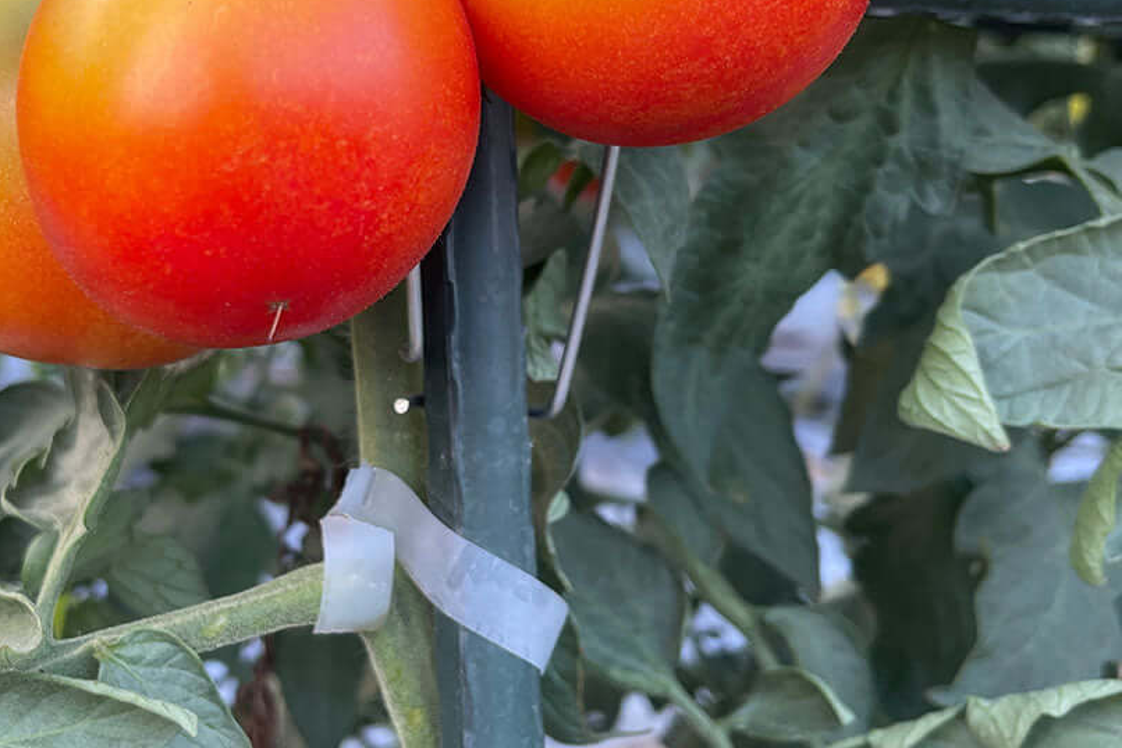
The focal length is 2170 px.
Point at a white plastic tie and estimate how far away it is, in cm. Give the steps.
Position in the image: (428, 569)
Edge pixels: (326, 523), (560, 631)
Size in the image = sqrt((560 - 326)**2 + (631 - 523)**2) = 258 px
True size ~ 4.3 cm
Distance = focal length * true size / size in the image = 2170 * 4.3 / 258 = 36.2 cm
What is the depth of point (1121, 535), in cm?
41.2
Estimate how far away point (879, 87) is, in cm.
45.3
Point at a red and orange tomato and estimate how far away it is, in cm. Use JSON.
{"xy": [249, 110], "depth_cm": 30.5}
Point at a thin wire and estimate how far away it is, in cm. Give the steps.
Position in the image: (588, 283)
Edge pixels: (551, 415), (617, 148)
Size in the image = sqrt((617 - 551)**2 + (415 - 148)**2) = 275 px
True size ~ 5.0 cm
Distance = focal length * true size / size in the image = 2170 * 5.0 / 275 = 39.5 cm
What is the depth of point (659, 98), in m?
0.326
